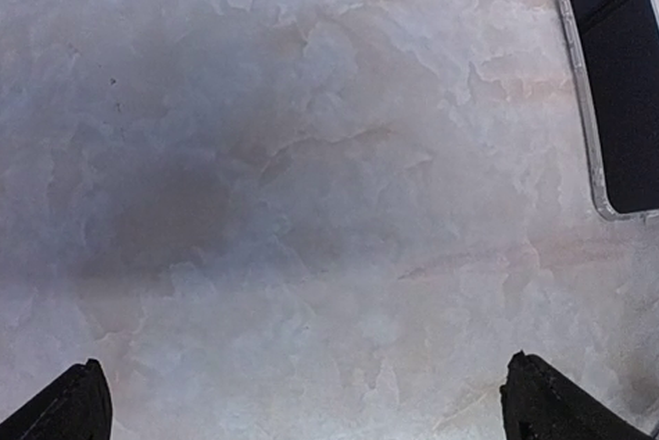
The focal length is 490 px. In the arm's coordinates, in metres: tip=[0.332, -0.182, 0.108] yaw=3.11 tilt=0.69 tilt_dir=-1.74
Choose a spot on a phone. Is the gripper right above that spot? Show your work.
Phone: at (637, 149)
Going straight down, the gripper lands at: (276, 331)
Gap right in the picture ~ 0.192 m
Gap up in the picture ~ 0.075 m
Picture right, in the arm's axes = (cos(yaw), sin(yaw)) = (cos(3.11), sin(3.11)) = (-1.000, 0.032)
Picture up, in the arm's axes = (-sin(yaw), cos(yaw)) = (-0.032, -1.000)
Move = gap right * picture right + gap up * picture up = 0.192 * (-1.000, 0.032) + 0.075 * (-0.032, -1.000) = (-0.194, -0.069) m
New position = tip + move = (0.332, -0.182) + (-0.194, -0.069) = (0.138, -0.251) m
Length of the move = sqrt((-0.194)**2 + (-0.069)**2) = 0.206 m
Lined up (within 0.02 m)? 0.206 >= 0.02, so no
